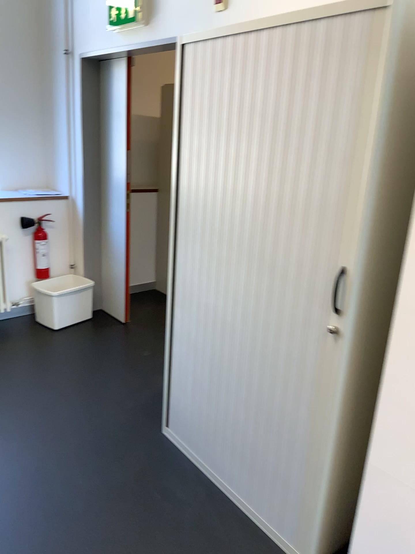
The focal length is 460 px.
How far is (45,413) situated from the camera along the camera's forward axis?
251cm

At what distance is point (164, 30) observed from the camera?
101 inches

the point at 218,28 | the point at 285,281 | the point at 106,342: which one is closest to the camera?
the point at 285,281

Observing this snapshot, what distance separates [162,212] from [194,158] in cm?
256

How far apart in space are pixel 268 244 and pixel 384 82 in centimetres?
63

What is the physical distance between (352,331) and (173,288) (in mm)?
975

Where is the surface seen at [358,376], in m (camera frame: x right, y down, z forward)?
(0.51, 0.35, 1.55)

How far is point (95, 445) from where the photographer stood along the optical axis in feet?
7.51

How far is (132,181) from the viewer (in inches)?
173

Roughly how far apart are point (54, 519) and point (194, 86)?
1822 mm

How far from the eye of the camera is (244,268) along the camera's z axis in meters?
1.74

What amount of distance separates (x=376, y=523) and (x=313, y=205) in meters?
1.00

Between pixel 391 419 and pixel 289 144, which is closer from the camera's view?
pixel 391 419

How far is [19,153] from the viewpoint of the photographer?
390cm

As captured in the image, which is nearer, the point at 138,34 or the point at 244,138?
the point at 244,138

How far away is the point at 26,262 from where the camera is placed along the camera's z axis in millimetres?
3717

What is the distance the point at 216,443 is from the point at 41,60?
11.2 ft

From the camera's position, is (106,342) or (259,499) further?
(106,342)

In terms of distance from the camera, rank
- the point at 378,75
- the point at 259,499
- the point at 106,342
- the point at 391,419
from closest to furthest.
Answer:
1. the point at 378,75
2. the point at 391,419
3. the point at 259,499
4. the point at 106,342

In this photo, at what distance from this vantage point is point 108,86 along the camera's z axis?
3.42m

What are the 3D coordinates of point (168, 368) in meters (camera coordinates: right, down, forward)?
(-0.19, 0.48, 2.31)

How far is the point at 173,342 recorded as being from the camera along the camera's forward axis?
7.32 ft

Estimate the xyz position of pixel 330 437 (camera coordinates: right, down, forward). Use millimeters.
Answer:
(414, 554, 1539)
